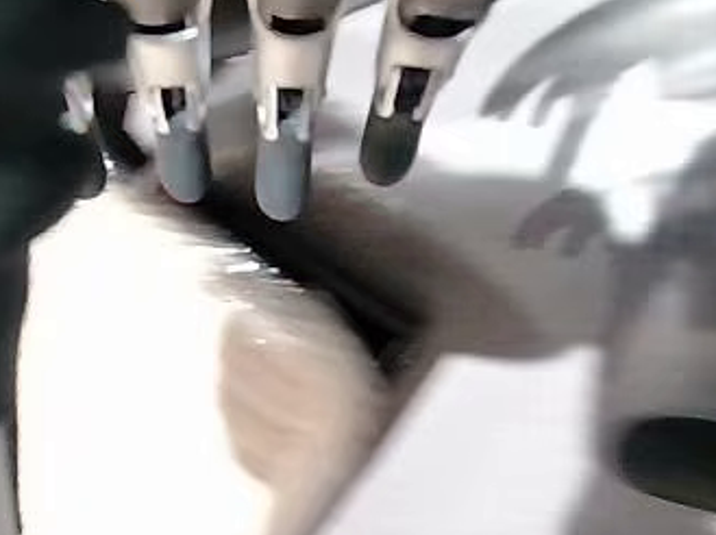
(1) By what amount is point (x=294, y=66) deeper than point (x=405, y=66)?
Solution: 3 centimetres
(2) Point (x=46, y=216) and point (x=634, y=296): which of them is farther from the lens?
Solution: Point (x=634, y=296)
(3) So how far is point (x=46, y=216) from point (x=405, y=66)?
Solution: 10 centimetres
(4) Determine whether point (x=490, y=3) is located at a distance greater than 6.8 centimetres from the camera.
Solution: Yes
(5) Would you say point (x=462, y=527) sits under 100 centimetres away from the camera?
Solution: Yes
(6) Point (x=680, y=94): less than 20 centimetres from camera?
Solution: No
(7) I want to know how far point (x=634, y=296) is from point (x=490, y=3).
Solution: 46 centimetres
